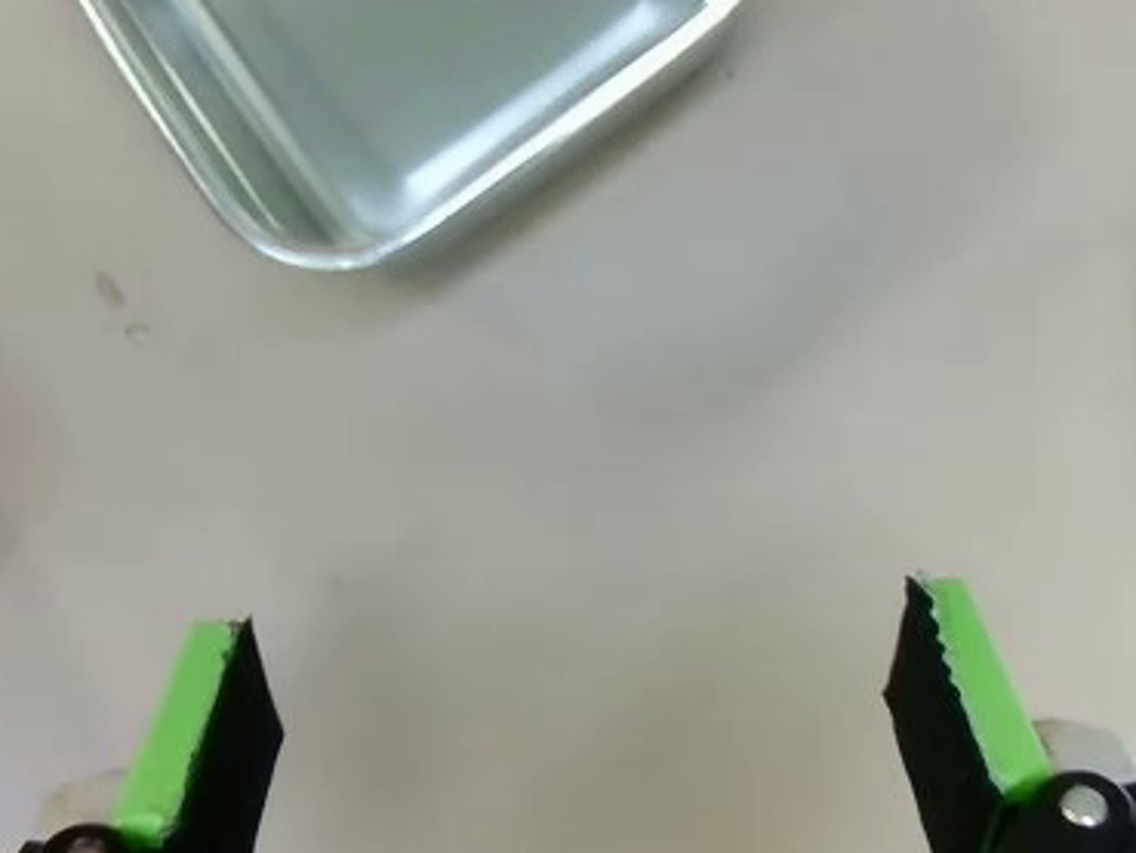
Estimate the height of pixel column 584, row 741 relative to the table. 0.0 centimeters.
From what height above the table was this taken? 24.8 centimeters.
